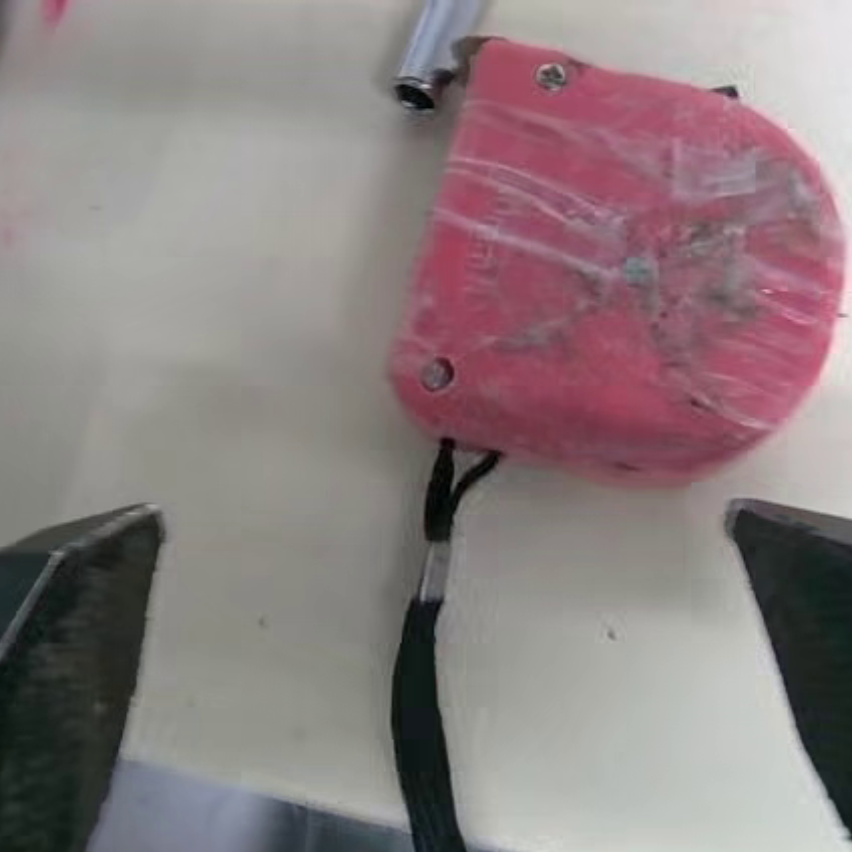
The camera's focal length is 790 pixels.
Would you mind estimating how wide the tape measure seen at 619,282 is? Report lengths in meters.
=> The tape measure seen at 619,282 has a width of 0.056 meters.
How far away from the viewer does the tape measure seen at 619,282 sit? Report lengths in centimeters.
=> In this image, the depth of the tape measure seen at 619,282 is roughly 10.7 centimeters.
